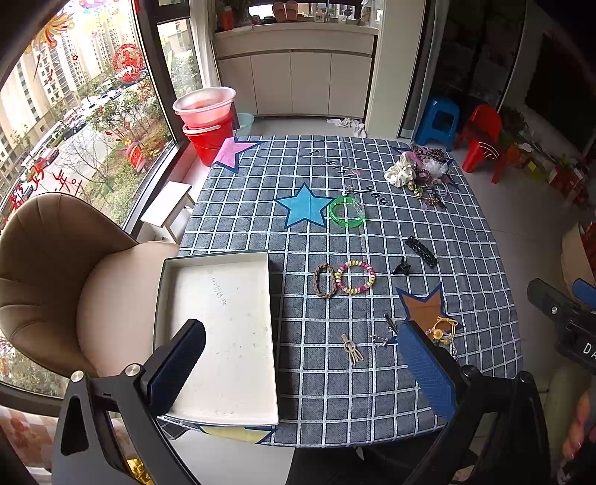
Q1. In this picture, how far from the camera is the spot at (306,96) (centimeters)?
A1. Its depth is about 149.5 centimetres.

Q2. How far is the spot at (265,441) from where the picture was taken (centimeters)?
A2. Roughly 27.0 centimetres.

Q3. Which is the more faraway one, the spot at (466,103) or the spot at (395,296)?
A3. That would be the spot at (466,103).

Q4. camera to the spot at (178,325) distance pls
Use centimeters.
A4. Looks like 36.4 centimetres.

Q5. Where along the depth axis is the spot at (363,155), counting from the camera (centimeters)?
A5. Its depth is about 59.3 centimetres.

